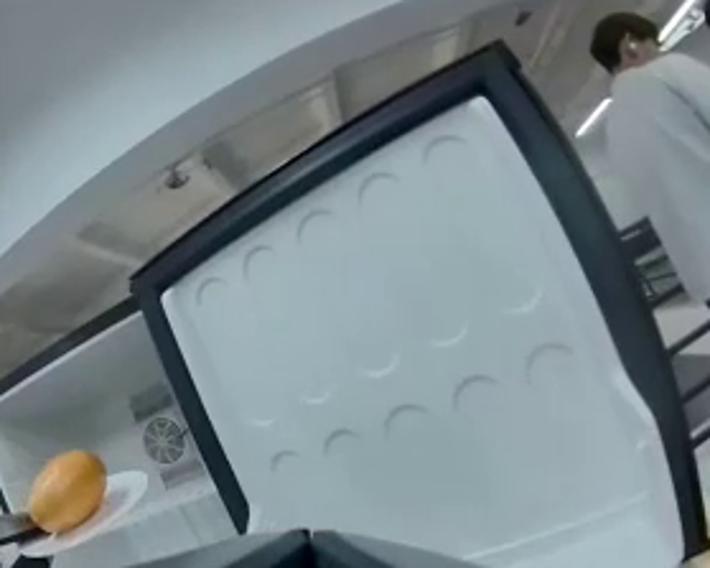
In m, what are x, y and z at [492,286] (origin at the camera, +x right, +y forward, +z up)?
(0.099, 0.273, -0.001)

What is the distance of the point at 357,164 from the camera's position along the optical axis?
1.002 feet

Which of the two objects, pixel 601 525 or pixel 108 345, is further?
pixel 108 345

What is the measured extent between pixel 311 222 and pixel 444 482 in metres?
0.232

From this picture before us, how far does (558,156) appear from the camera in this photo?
10.20 inches

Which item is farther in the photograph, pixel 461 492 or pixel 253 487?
pixel 253 487

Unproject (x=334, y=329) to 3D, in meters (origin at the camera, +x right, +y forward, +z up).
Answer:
(-0.016, 0.305, -0.036)

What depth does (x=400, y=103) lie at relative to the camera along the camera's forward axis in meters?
0.288

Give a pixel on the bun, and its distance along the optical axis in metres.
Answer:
[69,490], 0.255 metres

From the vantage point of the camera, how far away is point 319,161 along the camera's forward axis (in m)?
0.306

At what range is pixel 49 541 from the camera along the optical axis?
231mm

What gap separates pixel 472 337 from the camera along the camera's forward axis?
0.902 ft

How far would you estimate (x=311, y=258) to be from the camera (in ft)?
1.031

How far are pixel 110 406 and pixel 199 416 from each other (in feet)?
1.287

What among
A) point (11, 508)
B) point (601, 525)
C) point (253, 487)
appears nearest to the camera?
point (601, 525)

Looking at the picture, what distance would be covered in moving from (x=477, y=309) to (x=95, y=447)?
0.694 metres

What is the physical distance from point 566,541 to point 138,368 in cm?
58.4

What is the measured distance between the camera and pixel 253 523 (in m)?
0.292
